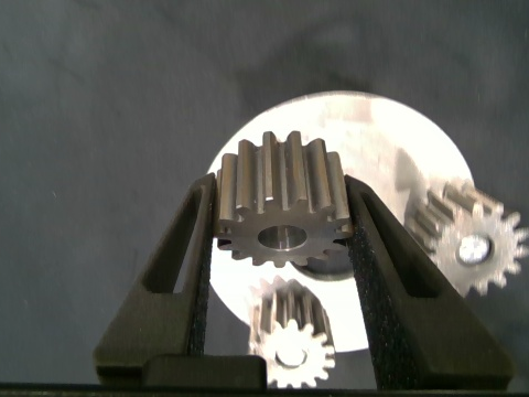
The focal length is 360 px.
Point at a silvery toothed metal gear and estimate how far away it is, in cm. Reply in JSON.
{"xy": [283, 220], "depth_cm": 10.4}
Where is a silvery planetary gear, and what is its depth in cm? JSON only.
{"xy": [290, 330], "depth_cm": 16.0}
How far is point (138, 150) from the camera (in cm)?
17.8
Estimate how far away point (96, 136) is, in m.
0.178
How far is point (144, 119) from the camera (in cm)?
17.3
